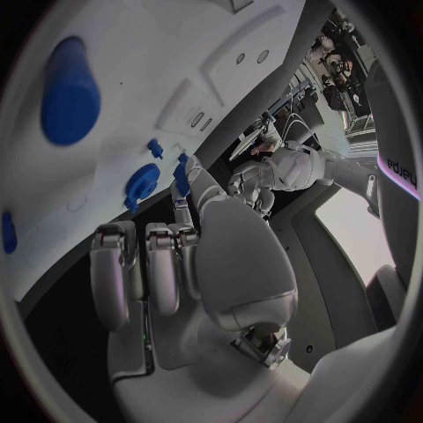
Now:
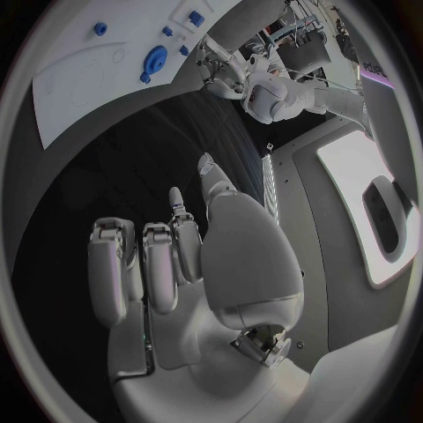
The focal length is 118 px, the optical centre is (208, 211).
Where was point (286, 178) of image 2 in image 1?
[287, 245]
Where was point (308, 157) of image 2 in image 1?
[307, 219]
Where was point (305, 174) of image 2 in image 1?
[305, 238]
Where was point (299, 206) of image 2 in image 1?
[302, 274]
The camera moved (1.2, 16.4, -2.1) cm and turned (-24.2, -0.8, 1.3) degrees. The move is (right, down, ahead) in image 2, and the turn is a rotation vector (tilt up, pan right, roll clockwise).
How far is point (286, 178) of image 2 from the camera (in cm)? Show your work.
Same point in image 1: (287, 245)
Lens distortion: too large to triangulate
Estimated depth: about 198.0 cm
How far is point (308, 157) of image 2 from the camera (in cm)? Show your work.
Same point in image 1: (307, 219)
Lens distortion: too large to triangulate
Estimated depth: about 173.3 cm
